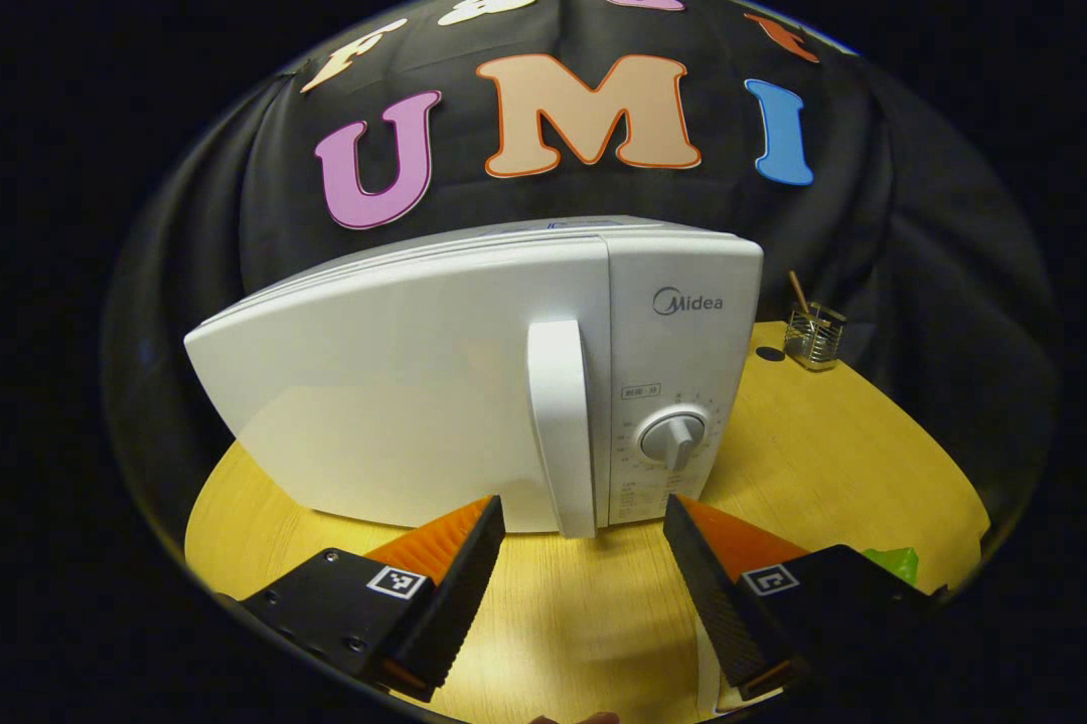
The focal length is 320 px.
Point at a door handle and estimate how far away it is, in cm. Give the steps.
Pixel: (560, 427)
Edges: (535, 431), (589, 427)
Apparent span = sqrt((589 - 535)^2 + (431 - 427)^2) = 54 px
True span: about 2.0 cm
Distance from the camera = focal length * true span / apparent span = 320 * 2.0 / 54 = 11.9 cm
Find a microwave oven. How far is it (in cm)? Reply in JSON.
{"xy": [439, 372], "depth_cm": 14.1}
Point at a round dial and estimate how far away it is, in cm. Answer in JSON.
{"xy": [673, 437], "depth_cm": 15.6}
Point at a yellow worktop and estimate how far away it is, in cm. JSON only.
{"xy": [822, 453], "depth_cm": 28.8}
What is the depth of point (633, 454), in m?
0.179
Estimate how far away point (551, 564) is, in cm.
21.5
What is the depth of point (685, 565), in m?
0.098
